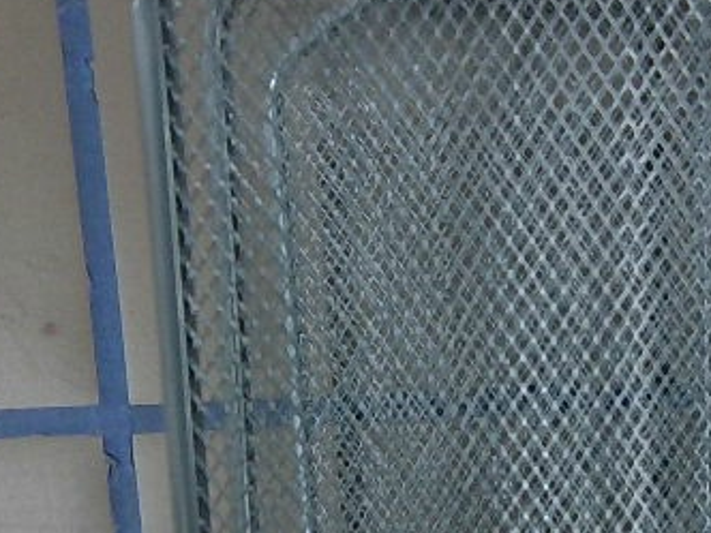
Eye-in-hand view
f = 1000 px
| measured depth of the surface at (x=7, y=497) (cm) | 35.6 |
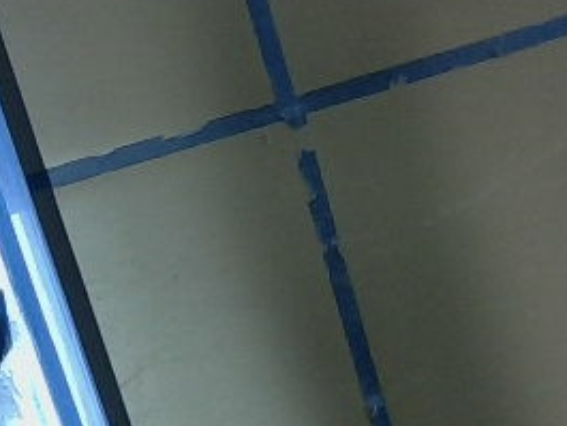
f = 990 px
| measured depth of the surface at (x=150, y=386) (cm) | 49.1 |
